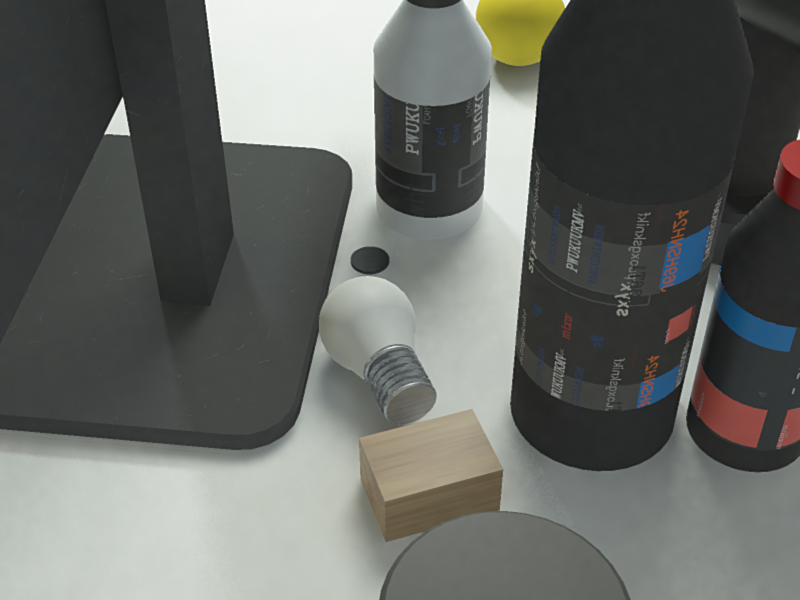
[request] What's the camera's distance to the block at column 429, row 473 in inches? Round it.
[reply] 20 in.
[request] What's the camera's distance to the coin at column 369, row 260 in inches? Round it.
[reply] 25 in.
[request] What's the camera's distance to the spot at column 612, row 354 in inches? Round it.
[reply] 19 in.
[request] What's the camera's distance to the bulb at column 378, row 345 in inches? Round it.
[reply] 22 in.
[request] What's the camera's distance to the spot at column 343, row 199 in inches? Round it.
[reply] 26 in.
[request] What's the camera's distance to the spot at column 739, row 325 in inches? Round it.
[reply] 20 in.
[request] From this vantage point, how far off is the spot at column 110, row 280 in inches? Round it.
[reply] 24 in.
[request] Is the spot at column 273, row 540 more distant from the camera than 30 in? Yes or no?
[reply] No.
